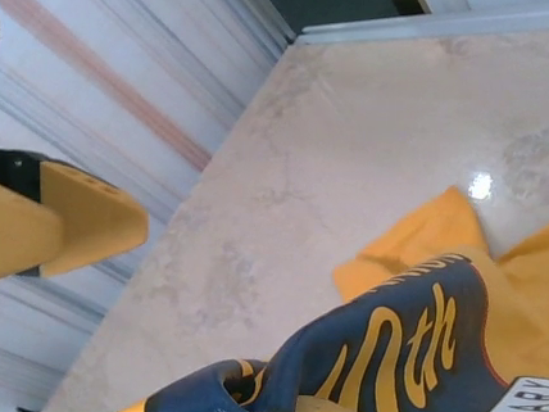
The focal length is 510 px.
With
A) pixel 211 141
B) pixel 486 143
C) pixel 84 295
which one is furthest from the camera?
pixel 211 141

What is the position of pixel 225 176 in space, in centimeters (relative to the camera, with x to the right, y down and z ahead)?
(-7.1, -4.2, 74.0)

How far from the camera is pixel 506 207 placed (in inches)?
16.69

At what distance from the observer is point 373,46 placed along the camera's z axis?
2.240 feet

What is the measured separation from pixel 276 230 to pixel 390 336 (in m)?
0.471

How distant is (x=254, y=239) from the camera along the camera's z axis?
24.20 inches

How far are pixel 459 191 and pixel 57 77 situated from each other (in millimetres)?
547

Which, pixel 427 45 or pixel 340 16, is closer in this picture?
pixel 427 45

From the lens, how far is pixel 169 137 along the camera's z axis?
32.00 inches

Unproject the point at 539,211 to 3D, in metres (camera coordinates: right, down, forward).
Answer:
(0.216, 0.004, 0.403)

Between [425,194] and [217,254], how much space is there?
0.280 m

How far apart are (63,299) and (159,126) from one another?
11.84 inches

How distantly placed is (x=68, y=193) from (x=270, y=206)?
39.4 cm

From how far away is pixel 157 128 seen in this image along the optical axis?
2.621 feet

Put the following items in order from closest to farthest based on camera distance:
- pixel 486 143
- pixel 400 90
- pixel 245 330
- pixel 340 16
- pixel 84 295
pixel 486 143, pixel 245 330, pixel 400 90, pixel 84 295, pixel 340 16

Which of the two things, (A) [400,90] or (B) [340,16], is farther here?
(B) [340,16]

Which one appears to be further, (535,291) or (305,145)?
(305,145)

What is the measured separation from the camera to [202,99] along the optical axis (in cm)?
83.2

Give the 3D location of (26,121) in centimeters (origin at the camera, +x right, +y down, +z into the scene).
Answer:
(-33.1, -11.2, 69.1)

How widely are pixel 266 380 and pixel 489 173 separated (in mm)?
423

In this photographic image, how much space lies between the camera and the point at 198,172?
0.854 m

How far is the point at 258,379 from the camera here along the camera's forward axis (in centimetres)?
8.6

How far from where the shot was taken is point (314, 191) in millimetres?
592
